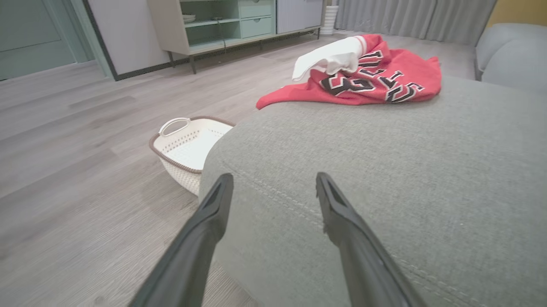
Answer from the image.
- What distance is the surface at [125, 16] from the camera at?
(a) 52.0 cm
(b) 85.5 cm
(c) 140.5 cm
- (c) 140.5 cm
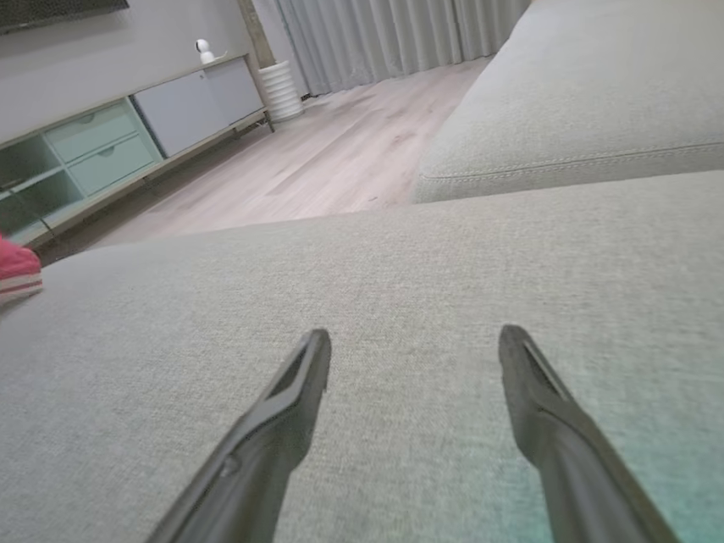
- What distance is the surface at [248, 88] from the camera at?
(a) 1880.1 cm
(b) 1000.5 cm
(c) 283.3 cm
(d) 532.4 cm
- (c) 283.3 cm
